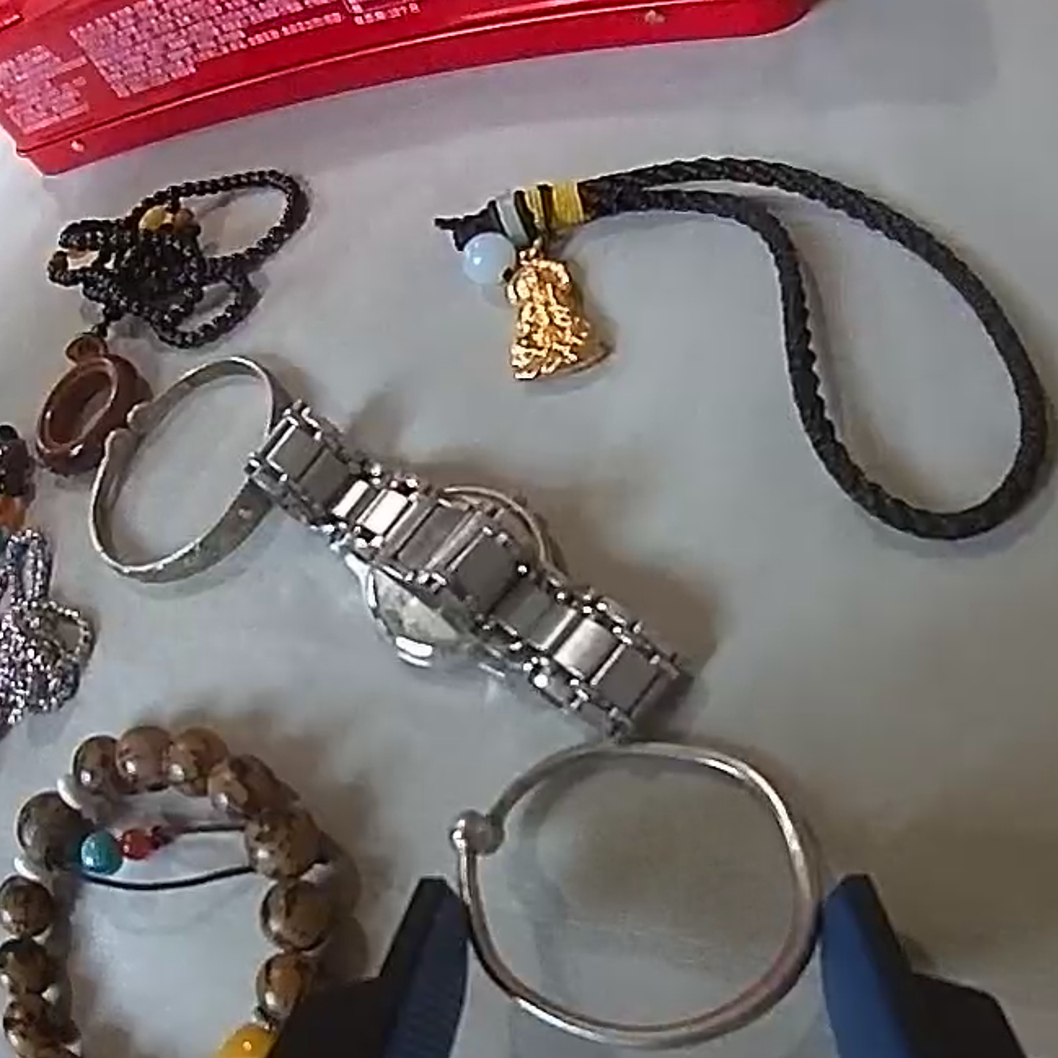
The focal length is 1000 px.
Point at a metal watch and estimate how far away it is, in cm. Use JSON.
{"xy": [439, 546], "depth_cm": 15.0}
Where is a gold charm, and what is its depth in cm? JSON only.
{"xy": [556, 341], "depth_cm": 16.8}
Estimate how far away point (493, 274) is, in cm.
17.7
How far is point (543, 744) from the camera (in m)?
0.15
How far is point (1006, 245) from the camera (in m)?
0.16
